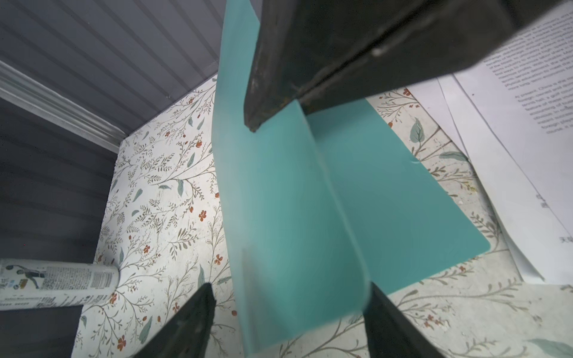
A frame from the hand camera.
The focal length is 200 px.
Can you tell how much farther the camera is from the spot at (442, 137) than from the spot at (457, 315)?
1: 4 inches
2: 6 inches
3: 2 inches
3
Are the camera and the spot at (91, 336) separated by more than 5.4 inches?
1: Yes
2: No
1
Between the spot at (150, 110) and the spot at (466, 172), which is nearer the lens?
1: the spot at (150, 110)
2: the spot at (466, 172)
2
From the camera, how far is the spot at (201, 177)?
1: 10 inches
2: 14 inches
2
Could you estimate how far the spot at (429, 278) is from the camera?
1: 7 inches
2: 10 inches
1
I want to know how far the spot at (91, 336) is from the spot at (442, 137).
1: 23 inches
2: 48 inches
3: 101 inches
1
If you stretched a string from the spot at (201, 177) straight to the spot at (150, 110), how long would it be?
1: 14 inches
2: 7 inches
1
